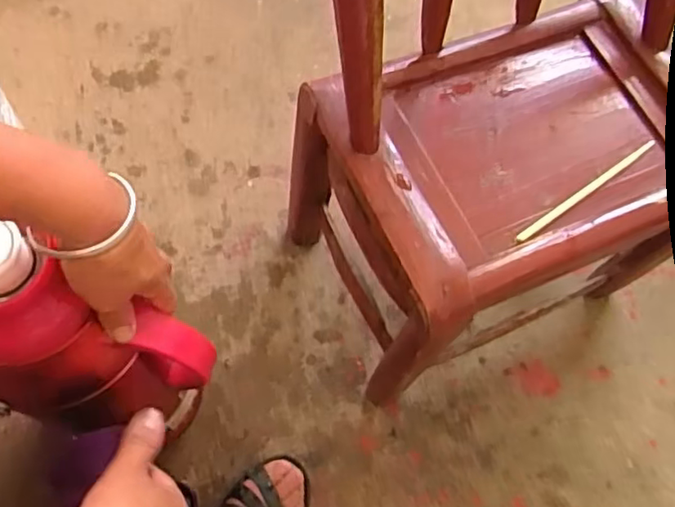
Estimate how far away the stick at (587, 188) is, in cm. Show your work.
Endpoints: (516, 242), (655, 141)
Physical size ≈ 15.6 cm
Size in the image = √((655 − 516)² + (242 − 141)²) = 172 px
Focal length ≈ 600 px
Depth = focal length × physical size ÷ size in the image = 600 × 15.6 ÷ 172 = 54.4 cm
